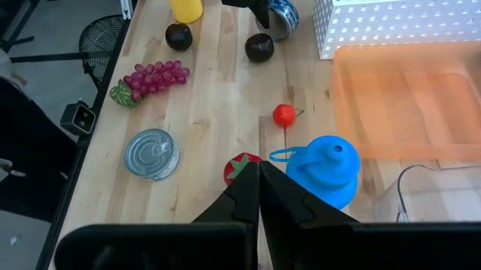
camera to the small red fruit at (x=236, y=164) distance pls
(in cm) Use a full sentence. Looking through the camera, the small red fruit at (x=236, y=164) is about 34.3 centimetres away.
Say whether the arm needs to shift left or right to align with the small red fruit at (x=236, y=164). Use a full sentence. Relative to the end effector, the small red fruit at (x=236, y=164) falls on the left.
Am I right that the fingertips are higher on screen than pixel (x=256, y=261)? Yes.
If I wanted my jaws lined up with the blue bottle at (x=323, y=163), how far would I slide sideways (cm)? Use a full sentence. To line the gripper up with the blue bottle at (x=323, y=163), it needs to move 6.0 centimetres to the right.
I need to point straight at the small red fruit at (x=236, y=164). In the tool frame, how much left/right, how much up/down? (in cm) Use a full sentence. In the gripper frame, pointing the fingers straight at the small red fruit at (x=236, y=164) calls for a shift of 1.5 centimetres to the left and 10.6 centimetres down.
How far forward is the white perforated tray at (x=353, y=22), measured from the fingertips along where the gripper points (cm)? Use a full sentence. Moving straight along its axis, the tool tip reaches the level of the white perforated tray at (x=353, y=22) after 34.9 centimetres.
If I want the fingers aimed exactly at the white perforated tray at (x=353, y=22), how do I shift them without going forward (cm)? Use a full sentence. Along its own axes, the gripper should go toward the white perforated tray at (x=353, y=22) by 17.9 centimetres to the right and 8.8 centimetres up.
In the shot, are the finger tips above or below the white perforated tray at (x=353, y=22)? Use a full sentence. In the shot, the finger tips are below the white perforated tray at (x=353, y=22).
